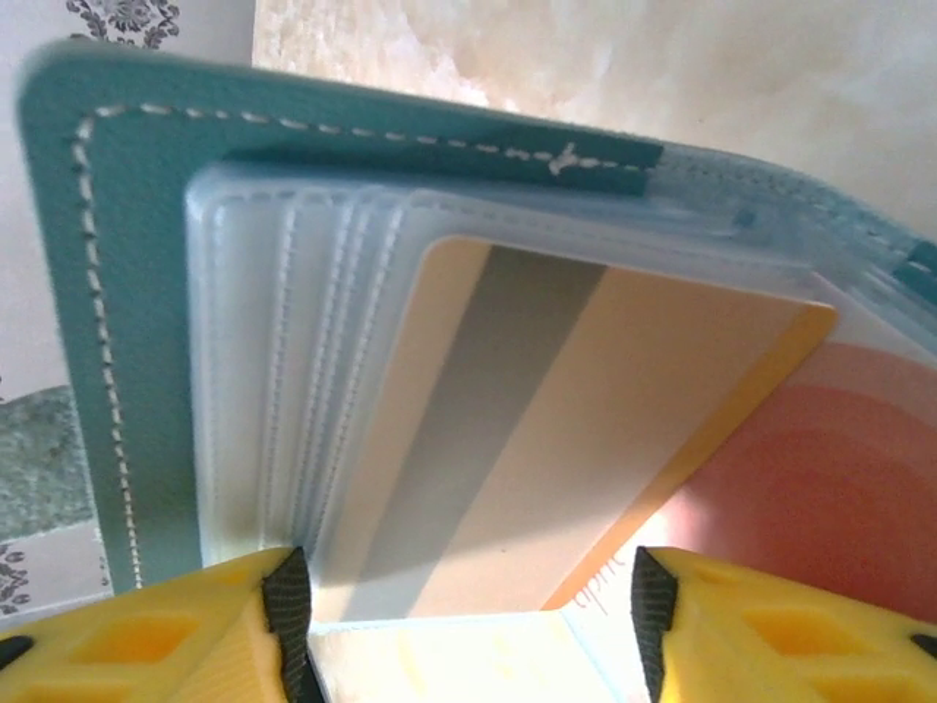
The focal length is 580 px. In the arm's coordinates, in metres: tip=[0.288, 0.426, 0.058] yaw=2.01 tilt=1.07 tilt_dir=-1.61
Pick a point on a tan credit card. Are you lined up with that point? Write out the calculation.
Tan credit card: at (558, 391)
Spot straight below the gripper: (600, 542)
Offset right in the image ≈ 0.018 m, after correcting for the viewing angle (in raw pixels, the point is left of the landing spot)
Offset up in the image ≈ 0.031 m
Image right, in the arm's axes = (cos(yaw), sin(yaw)) = (cos(2.01), sin(2.01)) = (-0.425, 0.905)
Image up, in the arm's axes = (-sin(yaw), cos(yaw)) = (-0.905, -0.425)
Move = offset right × image right + offset up × image up = 0.018 × (-0.425, 0.905) + 0.031 × (-0.905, -0.425) = (-0.036, 0.003) m
Goal = tip + move = (0.288, 0.426) + (-0.036, 0.003) = (0.252, 0.429) m
Length of the move = √((-0.036)² + 0.003²) = 0.036 m
Lined up (within 0.02 m)? 0.036 ≥ 0.02, so no
